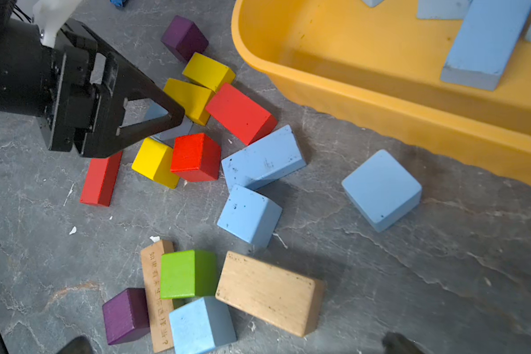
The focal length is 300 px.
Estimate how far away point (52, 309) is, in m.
0.302
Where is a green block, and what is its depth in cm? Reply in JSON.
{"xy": [188, 268], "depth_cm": 20.7}
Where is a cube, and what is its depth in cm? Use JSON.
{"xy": [384, 190], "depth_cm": 16.3}
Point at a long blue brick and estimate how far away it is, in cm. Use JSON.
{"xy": [502, 3], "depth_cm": 17.2}
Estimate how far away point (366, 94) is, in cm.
14.5
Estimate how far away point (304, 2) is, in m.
0.248
